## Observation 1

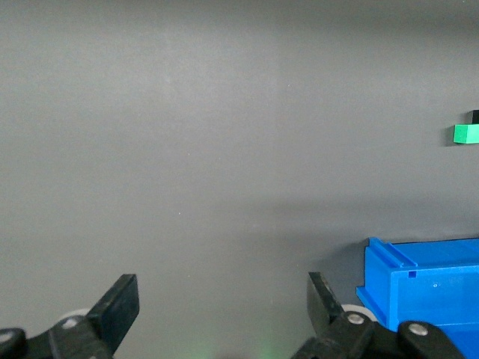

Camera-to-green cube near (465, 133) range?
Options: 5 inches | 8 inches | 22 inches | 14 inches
22 inches
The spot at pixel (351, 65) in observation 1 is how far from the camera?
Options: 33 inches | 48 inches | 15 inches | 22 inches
22 inches
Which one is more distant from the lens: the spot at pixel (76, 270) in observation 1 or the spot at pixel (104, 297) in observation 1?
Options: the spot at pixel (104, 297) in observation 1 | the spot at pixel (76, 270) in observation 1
the spot at pixel (76, 270) in observation 1
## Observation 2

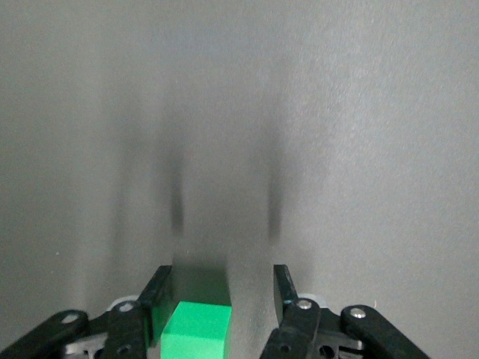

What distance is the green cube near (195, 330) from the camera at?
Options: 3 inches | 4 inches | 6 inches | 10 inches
6 inches
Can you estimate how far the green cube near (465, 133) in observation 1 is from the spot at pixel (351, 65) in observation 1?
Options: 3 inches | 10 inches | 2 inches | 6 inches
10 inches
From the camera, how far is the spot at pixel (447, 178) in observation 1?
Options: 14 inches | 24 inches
24 inches
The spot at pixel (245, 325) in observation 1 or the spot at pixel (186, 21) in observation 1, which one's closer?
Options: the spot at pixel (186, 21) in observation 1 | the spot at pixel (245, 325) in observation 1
the spot at pixel (186, 21) in observation 1
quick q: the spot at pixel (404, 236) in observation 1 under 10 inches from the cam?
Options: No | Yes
No
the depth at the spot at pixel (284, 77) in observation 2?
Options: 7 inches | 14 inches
7 inches
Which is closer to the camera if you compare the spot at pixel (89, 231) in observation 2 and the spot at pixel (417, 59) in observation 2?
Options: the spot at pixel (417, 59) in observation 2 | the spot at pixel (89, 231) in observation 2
the spot at pixel (417, 59) in observation 2
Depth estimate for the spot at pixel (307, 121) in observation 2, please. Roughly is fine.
7 inches
